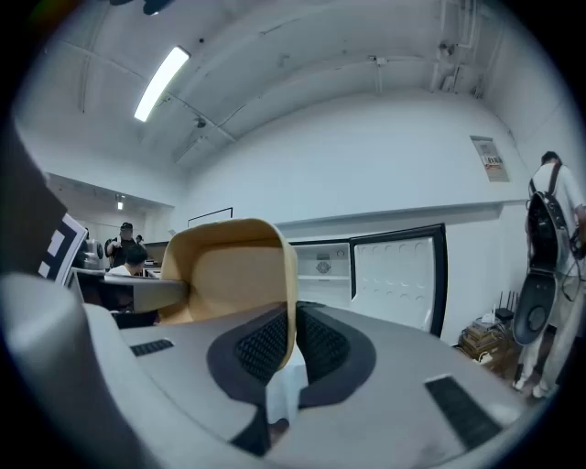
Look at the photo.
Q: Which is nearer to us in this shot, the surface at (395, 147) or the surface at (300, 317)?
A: The surface at (300, 317).
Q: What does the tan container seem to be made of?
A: It seems to be made of brown paper or cardboard.
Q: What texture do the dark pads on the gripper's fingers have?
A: A raised, crosshatched grid texture
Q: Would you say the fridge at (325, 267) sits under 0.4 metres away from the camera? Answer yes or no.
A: No.
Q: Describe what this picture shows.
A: A wide fisheye view from a gripper holding a tan, open container in a white-walled room, with an open fridge-like appliance behind it and several people around.
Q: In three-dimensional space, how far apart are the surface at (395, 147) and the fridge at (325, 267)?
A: 1.289 metres.
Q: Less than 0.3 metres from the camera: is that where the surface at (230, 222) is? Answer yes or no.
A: Yes.
